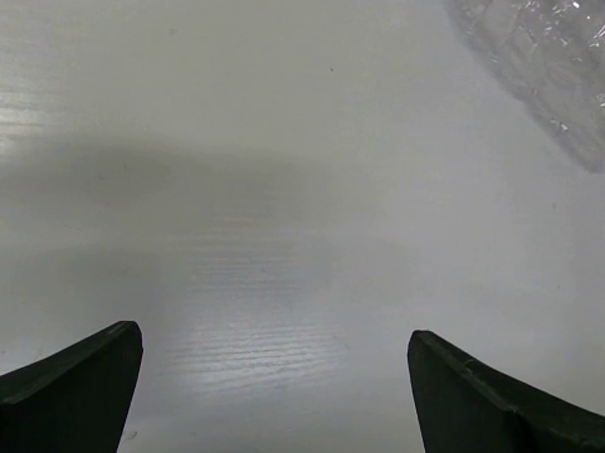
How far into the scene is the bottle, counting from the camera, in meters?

around 0.318 metres

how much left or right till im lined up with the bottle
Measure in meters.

right 0.187 metres

